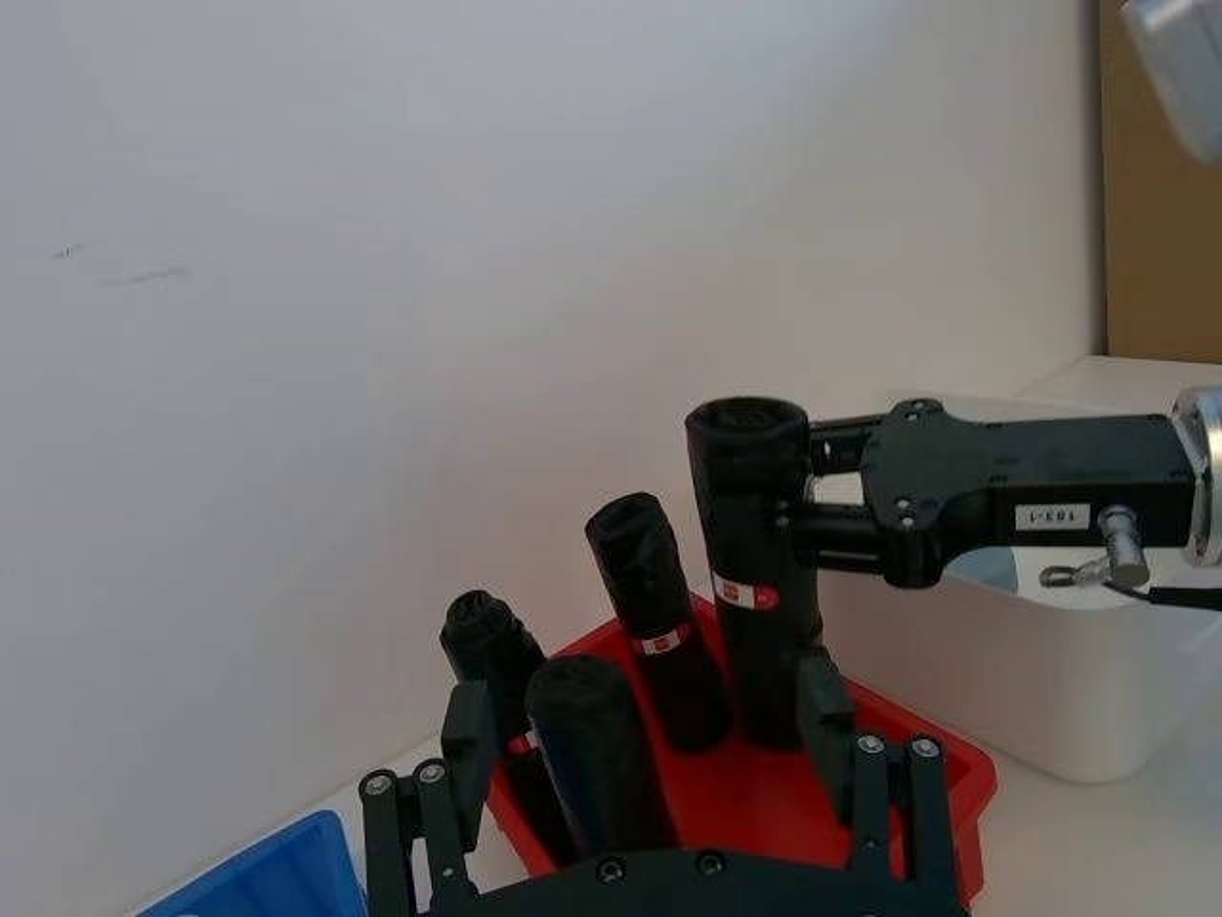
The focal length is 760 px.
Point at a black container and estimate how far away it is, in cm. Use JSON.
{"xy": [631, 533], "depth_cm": 39.2}
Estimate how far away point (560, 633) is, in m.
0.578
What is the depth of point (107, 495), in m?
0.417
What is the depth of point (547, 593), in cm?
56.6
